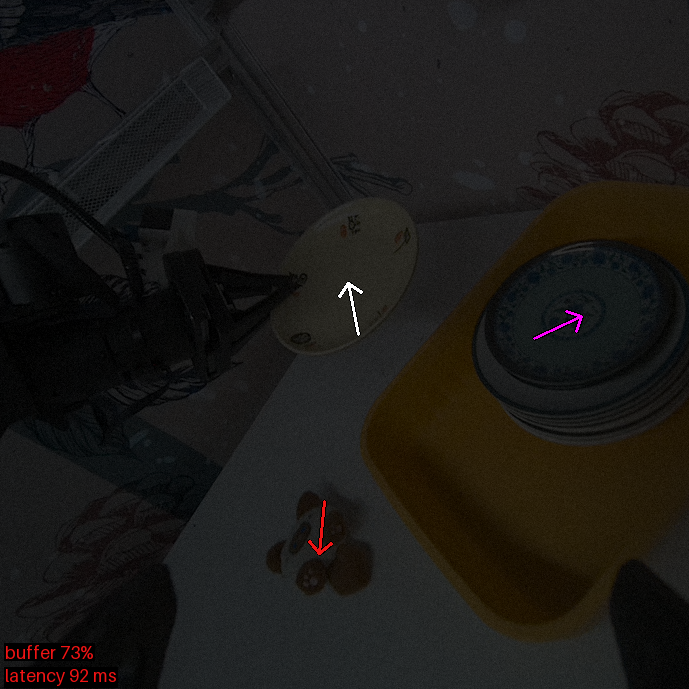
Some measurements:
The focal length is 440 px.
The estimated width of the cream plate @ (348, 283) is 15.2 cm.
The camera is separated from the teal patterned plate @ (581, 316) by 38.5 cm.
